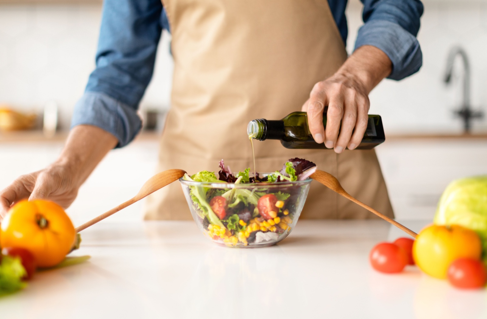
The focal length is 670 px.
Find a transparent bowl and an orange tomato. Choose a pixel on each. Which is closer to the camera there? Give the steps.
Transparent bowl: pixel (246, 210), depth ≈ 96.4 cm
Orange tomato: pixel (444, 248), depth ≈ 82.6 cm
Depths: 82.6 < 96.4
Closer to the camera: orange tomato
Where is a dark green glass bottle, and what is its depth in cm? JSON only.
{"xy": [302, 135], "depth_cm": 118.7}
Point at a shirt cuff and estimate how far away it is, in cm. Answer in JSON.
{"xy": [107, 116], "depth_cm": 137.8}
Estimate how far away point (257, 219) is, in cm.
97.3
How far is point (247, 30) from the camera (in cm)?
136.0
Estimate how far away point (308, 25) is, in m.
1.370
